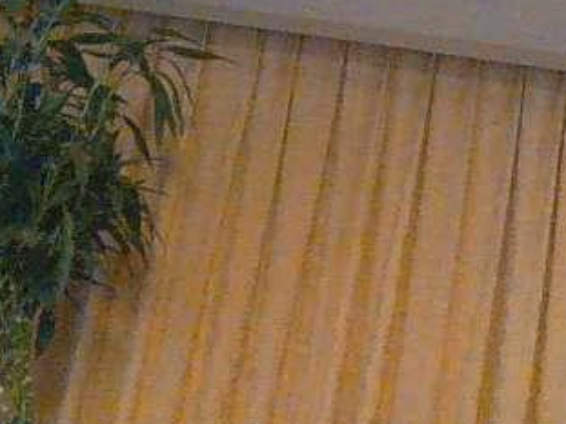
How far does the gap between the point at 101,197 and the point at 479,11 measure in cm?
131.0

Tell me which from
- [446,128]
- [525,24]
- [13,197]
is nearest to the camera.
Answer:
[13,197]

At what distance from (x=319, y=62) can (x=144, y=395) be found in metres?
1.416

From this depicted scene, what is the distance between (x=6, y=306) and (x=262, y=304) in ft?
3.015

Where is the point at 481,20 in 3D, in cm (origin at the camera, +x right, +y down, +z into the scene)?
(66.0, -63.2, 238.6)

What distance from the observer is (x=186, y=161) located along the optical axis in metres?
2.811

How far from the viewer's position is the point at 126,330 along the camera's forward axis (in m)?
2.663

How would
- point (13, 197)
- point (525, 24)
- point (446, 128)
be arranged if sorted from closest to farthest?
point (13, 197) < point (525, 24) < point (446, 128)

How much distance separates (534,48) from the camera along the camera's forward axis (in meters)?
2.505

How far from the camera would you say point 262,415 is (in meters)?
2.546

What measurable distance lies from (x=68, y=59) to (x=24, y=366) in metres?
0.923

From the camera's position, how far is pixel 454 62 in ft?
9.071

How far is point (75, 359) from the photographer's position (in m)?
2.638

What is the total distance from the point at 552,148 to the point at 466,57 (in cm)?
47.0

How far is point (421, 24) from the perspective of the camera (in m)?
2.496

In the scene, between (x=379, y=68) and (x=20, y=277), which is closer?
(x=20, y=277)

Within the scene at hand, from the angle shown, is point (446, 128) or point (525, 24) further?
point (446, 128)

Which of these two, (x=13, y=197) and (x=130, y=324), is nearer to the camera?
(x=13, y=197)

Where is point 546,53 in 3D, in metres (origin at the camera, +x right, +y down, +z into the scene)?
(0.938, -0.564, 2.521)

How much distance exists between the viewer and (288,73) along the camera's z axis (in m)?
2.848

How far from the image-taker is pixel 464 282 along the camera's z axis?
8.333ft

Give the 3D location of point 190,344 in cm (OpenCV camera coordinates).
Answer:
(-33.6, 48.9, 264.6)
